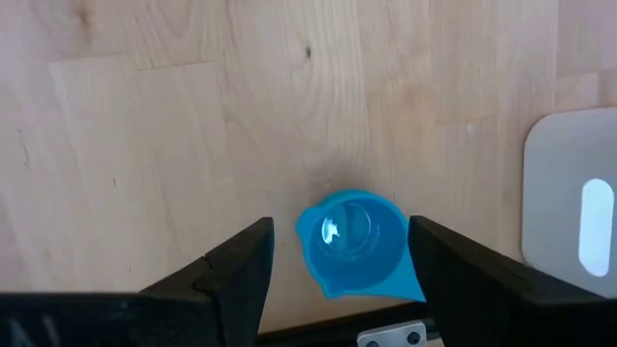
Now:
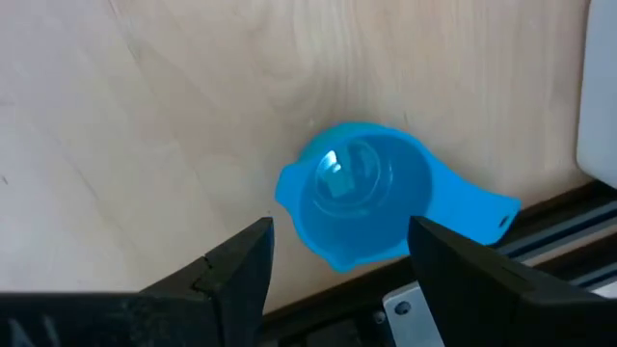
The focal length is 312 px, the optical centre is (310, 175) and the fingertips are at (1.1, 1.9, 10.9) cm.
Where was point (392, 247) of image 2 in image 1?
[374, 284]
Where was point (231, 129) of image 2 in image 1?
[272, 178]
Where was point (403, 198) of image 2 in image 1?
[384, 252]
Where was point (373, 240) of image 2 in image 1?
[358, 278]
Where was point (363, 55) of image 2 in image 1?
[370, 149]
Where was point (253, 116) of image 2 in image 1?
[289, 173]
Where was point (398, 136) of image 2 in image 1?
[387, 204]
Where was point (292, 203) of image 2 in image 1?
[305, 237]
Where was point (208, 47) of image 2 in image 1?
[272, 125]
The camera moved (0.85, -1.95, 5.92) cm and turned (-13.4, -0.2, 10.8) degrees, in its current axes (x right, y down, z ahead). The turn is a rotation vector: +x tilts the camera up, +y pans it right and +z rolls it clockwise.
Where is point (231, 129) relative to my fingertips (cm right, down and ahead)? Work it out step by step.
In image 1: (272, 178)
Lens distortion: small
With the camera's turn undone = (272, 178) rotated by (13.4, 0.2, -10.8) degrees = (267, 112)
Parallax in x = 267 - 231 = 36 px
Pixels from centre = 267 - 310 = -43 px
Depth = (focal length × move right - pixels from centre × move ahead) / parallax = (312 × 0.85 - (-43) × 5.92) / 36 = (265.2 - (-254.56)) / 36 = 519.76 / 36 = 14.4 cm
Right of the camera = (x - centre x) × depth / focal length = (231 - 310) × 14.4 / 312 = -3.6 cm
Down from the camera = (y - centre y) × depth / focal length = (129 - 175) × 14.4 / 312 = -2.1 cm
Offset = (right, down, depth) - fingertips = (-3.6, -2.1, 14.4) - (1.1, 1.9, 10.9) = (-4.7, -4.0, 3.5) cm
Is that point where the fingertips would close? no
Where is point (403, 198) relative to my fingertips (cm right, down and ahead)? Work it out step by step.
In image 1: (384, 252)
Lens distortion: small
With the camera's turn undone = (384, 252) rotated by (13.4, 0.2, -10.8) degrees = (389, 163)
Parallax in y = 163 - 198 = -35 px
Pixels from centre = 163 - 175 = -12 px
Depth = (focal length × move down - pixels from centre × move ahead) / parallax = (312 × (-1.95) - (-12) × 5.92) / (-35) = (-608.4 - (-71.04)) / (-35) = -537.36 / (-35) = 15.4 cm
Right of the camera = (x - centre x) × depth / focal length = (403 - 310) × 15.4 / 312 = 4.6 cm
Down from the camera = (y - centre y) × depth / focal length = (198 - 175) × 15.4 / 312 = 1.1 cm
Offset = (right, down, depth) - fingertips = (4.6, 1.1, 15.4) - (1.1, 1.9, 10.9) = (3.5, -0.8, 4.5) cm
Is that point where the fingertips would close? no
